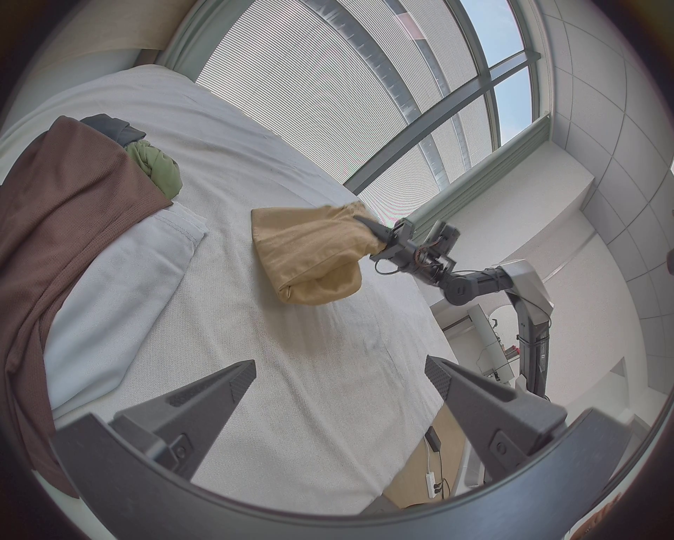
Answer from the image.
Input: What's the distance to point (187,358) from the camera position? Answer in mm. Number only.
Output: 149
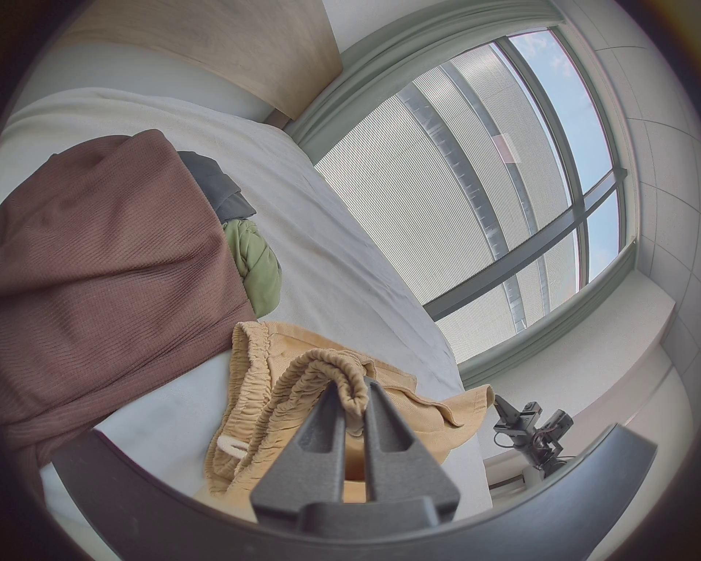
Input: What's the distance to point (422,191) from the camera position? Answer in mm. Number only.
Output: 1069
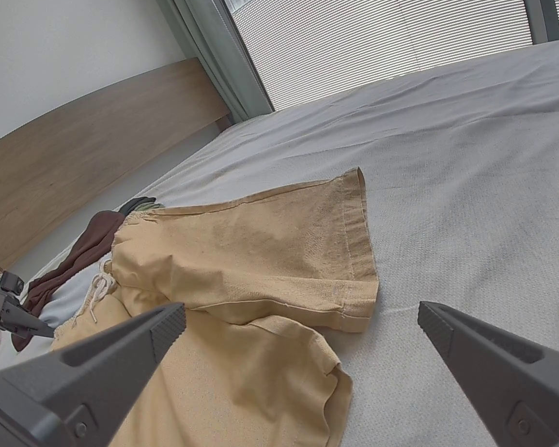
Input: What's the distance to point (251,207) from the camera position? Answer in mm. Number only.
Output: 393
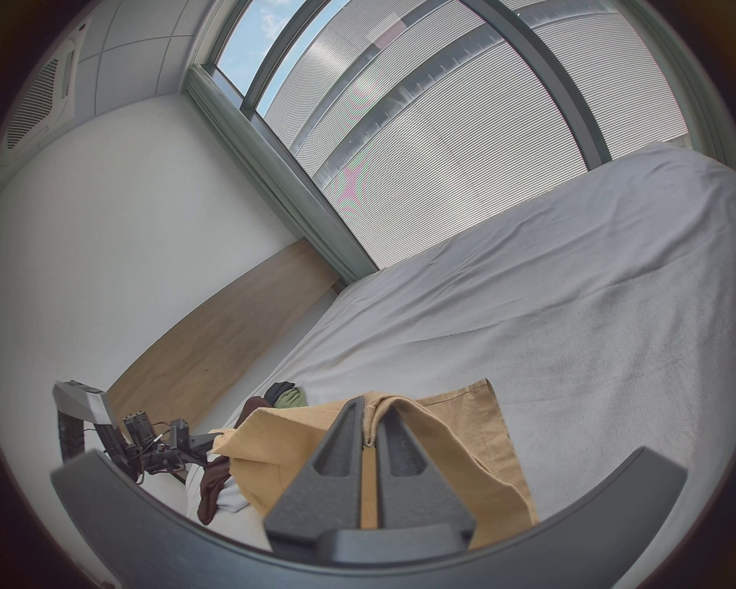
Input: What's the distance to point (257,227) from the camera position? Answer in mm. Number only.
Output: 1180
